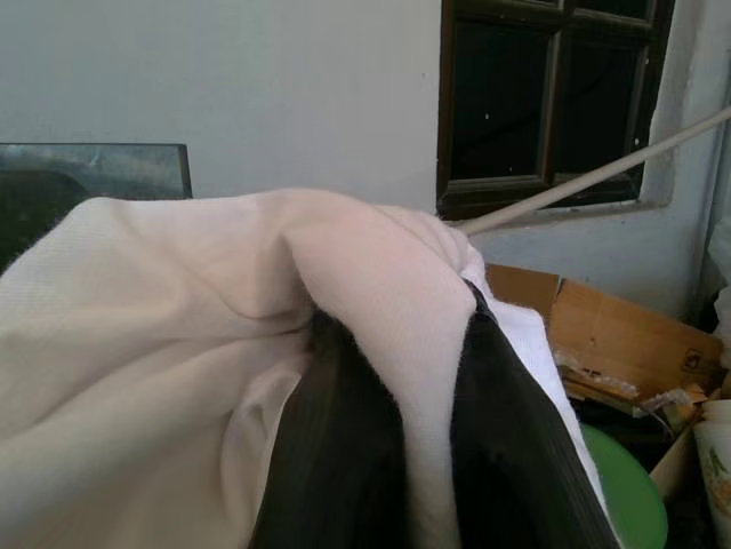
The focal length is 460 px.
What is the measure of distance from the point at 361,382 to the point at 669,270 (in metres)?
1.197

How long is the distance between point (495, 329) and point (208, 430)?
0.054 m

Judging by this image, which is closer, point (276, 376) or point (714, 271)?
point (276, 376)

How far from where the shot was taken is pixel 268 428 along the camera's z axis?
0.257 feet

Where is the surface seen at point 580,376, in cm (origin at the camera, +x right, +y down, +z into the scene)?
(31.8, 15.9, 69.3)

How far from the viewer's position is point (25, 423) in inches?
2.90

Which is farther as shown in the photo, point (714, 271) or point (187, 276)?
point (714, 271)

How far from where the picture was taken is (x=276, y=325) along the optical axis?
87mm

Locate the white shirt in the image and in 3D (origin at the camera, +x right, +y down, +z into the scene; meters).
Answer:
[206, 297], at (-0.030, 0.005, 0.084)

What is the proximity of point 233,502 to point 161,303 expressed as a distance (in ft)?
0.124

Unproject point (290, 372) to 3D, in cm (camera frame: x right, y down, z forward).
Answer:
(-1.4, 1.9, 8.4)

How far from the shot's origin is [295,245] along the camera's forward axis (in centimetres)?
7.5

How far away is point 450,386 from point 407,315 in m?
0.011

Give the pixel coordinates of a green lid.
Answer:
[626, 496]

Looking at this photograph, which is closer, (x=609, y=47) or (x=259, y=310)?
(x=259, y=310)

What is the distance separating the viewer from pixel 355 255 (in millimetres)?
67

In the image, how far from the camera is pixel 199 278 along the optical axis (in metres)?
0.086

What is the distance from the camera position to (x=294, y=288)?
3.34 inches

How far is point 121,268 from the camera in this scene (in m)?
0.083
